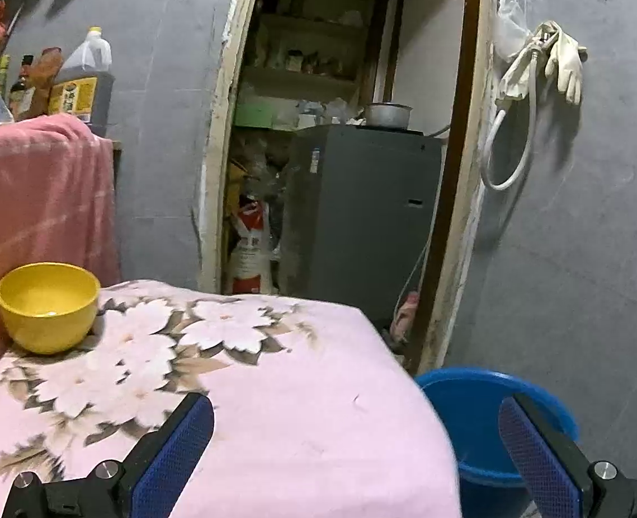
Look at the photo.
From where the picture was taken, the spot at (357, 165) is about 121 cm away.
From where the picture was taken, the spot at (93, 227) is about 53 cm away.
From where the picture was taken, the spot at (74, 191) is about 44 cm away.
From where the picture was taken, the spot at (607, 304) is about 58 cm away.
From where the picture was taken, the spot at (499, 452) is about 49 cm away.
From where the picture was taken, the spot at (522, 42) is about 69 cm away.
